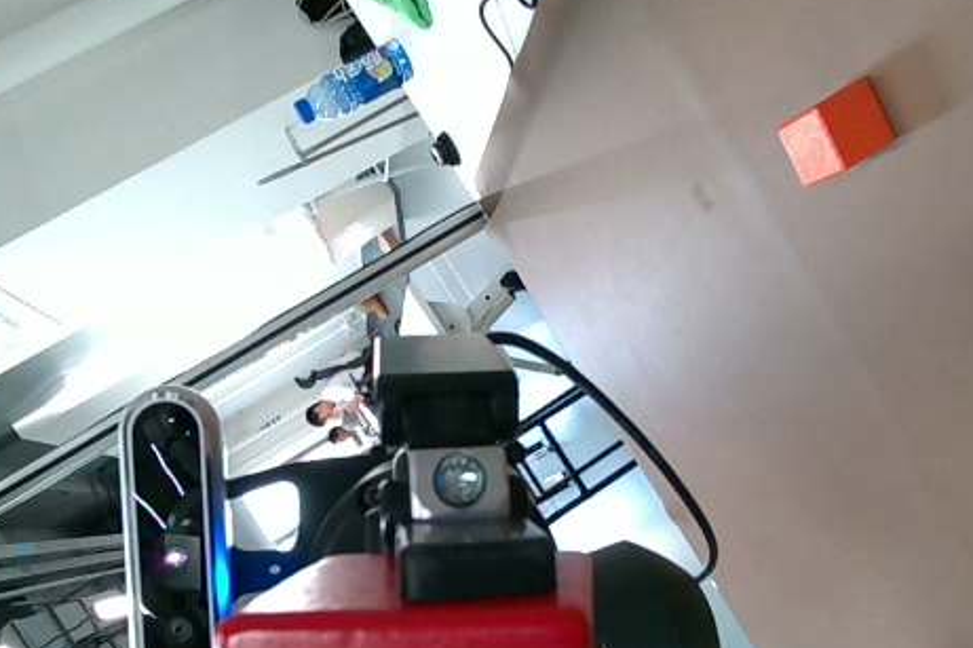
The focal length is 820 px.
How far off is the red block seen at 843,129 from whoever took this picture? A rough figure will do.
About 58 cm
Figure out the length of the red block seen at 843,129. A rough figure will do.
About 7 cm
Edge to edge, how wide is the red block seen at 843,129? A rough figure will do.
About 5 cm
